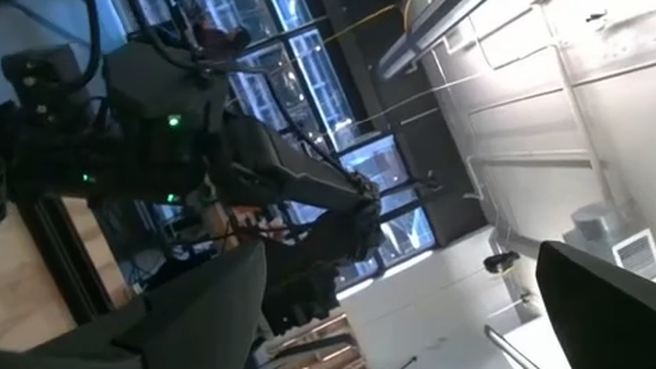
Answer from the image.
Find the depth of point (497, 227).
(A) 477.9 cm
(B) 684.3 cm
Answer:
A
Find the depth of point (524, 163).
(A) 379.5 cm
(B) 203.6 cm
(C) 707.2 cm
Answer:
A
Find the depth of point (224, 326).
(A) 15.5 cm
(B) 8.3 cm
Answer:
B
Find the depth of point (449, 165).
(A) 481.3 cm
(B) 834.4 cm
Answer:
A
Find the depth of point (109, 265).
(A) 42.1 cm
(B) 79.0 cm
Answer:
B
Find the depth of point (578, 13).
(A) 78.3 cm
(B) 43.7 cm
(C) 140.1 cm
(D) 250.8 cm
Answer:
D
